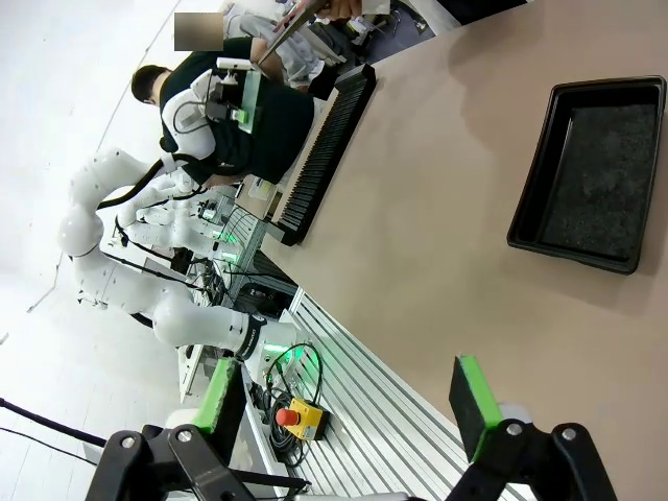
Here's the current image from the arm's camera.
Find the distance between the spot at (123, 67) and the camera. Around 389.7 cm
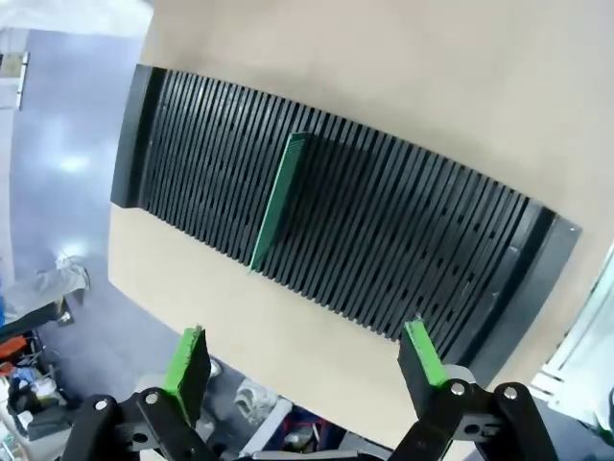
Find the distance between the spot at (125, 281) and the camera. Around 49.9 cm
